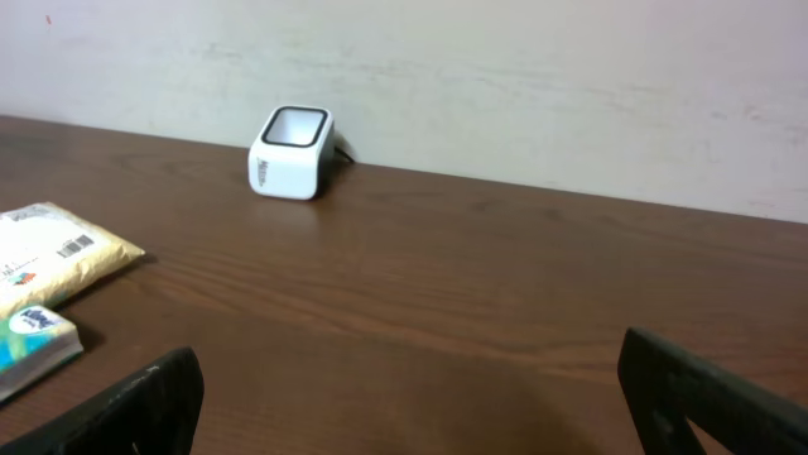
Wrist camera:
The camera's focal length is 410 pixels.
Q1. Which image direction, right or left, takes a centred tool away from the small blue-green packet near 41,341?
1: right
2: left
A1. 1: right

Q2. Swinging the camera right or left would put the small blue-green packet near 41,341 closer to the centre of view. Which is it?
1: left
2: right
A2. 1: left

